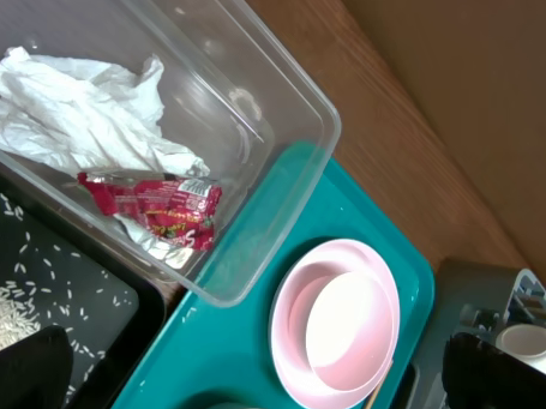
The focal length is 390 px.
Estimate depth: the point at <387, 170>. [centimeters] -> It's about 51.1 centimeters away.
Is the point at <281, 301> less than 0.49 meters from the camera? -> yes
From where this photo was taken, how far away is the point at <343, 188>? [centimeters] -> Somewhere near 45.5 centimeters.
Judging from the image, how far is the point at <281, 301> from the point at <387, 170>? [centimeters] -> It's about 23.4 centimeters.
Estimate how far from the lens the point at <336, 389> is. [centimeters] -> About 39.8 centimeters.
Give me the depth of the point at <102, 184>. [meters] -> 0.261 meters, roughly.
